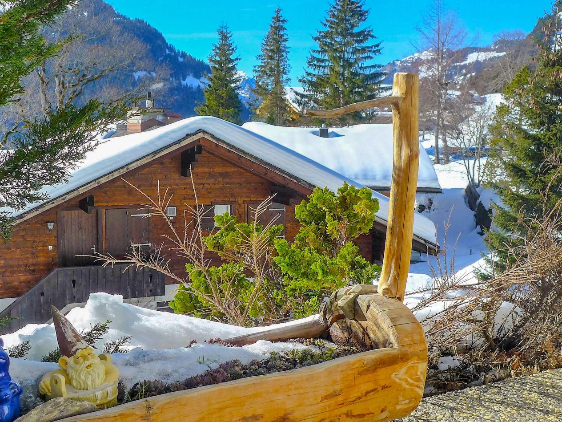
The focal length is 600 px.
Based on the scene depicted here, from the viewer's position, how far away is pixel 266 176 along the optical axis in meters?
12.1

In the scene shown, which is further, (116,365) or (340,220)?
(340,220)

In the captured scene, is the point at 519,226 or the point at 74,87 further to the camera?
the point at 519,226

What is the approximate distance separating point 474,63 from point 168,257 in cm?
5130

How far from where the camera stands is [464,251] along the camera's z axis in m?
23.3

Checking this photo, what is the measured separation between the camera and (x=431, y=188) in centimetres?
1936

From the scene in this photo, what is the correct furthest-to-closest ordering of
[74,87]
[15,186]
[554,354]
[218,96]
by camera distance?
[218,96]
[554,354]
[74,87]
[15,186]

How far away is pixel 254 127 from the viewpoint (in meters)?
23.6

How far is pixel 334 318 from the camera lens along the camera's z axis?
9.82 feet

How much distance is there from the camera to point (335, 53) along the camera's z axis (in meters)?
35.9

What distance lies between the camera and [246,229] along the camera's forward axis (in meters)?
5.95

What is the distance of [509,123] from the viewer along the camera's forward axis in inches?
671

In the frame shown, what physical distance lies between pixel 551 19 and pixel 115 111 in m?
18.5

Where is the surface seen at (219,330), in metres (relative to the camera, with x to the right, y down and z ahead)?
(-0.37, 0.72, 3.61)

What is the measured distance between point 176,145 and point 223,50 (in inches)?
1115

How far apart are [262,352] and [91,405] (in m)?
0.85

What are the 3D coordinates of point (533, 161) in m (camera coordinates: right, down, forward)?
(7.05, -1.36, 16.94)

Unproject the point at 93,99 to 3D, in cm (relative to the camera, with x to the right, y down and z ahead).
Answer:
(-88, -52, 284)

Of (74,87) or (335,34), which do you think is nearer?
(74,87)

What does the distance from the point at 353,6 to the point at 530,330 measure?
34.3m

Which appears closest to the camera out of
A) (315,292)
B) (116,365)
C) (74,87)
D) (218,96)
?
(116,365)

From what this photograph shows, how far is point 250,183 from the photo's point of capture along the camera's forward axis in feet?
42.9

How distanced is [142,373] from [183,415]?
0.34 metres
